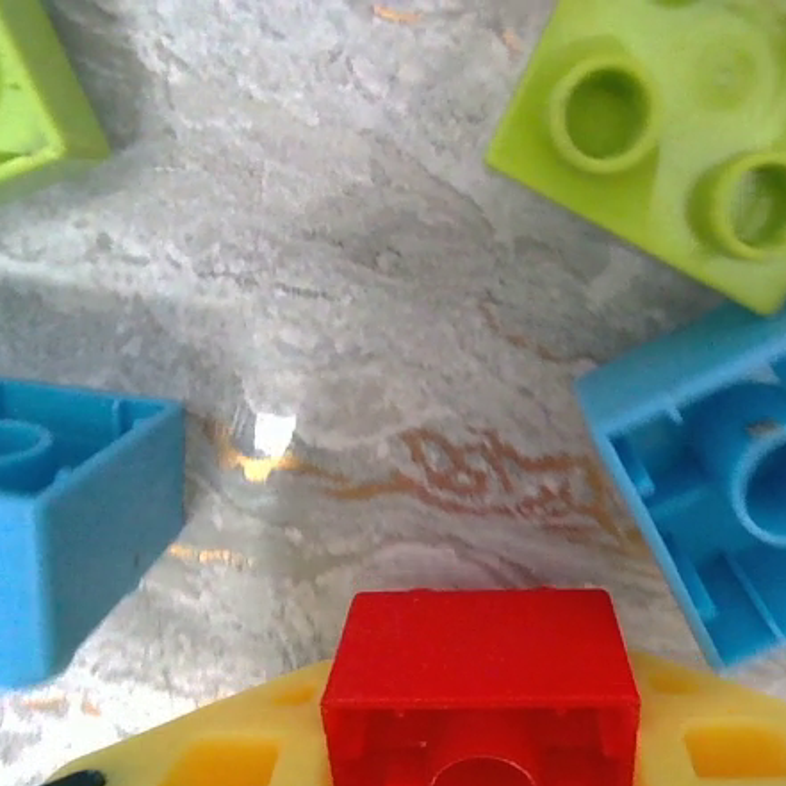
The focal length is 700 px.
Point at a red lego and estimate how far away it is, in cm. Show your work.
Position in the image: (480, 712)
Edge pixels: (323, 721), (638, 721)
Size in the image = 638 - 323 = 315 px
Real size ≈ 3.1 cm
Depth = focal length * real size / size in the image = 700 * 3.1 / 315 = 6.9 cm
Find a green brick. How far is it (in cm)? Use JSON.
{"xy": [713, 132], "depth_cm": 6.1}
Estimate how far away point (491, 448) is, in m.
0.091
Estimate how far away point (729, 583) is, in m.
0.077
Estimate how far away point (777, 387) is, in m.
0.074
